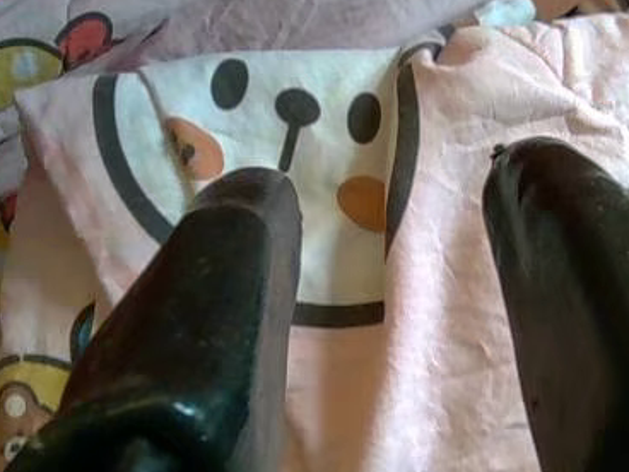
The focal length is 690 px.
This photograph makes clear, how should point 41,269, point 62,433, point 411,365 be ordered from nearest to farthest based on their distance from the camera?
1. point 62,433
2. point 411,365
3. point 41,269

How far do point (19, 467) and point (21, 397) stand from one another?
259 mm

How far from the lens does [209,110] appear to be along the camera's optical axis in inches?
12.03

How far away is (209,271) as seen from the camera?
0.229ft

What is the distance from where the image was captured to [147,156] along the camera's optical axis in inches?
11.79

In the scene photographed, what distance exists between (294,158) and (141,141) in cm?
6.5

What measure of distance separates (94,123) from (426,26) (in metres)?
0.180

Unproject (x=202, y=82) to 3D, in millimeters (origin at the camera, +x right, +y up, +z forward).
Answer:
(-49, 66, 309)

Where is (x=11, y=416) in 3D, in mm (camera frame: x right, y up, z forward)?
(-130, -78, 301)

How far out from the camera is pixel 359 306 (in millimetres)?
287

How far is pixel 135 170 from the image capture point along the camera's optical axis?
299mm

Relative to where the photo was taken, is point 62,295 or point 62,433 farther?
point 62,295

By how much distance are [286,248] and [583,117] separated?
0.250 m

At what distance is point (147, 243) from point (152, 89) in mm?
67

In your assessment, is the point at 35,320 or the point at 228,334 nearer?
the point at 228,334

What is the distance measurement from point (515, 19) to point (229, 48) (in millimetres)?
156

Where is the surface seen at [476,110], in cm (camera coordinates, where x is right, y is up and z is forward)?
(6.9, 5.4, 29.0)

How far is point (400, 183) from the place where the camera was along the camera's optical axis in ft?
0.932

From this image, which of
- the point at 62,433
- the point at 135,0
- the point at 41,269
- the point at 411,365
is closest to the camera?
the point at 62,433

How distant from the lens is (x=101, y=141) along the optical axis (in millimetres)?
299

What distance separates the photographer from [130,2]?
390 millimetres

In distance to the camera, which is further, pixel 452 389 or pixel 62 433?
pixel 452 389

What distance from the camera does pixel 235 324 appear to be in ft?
0.222
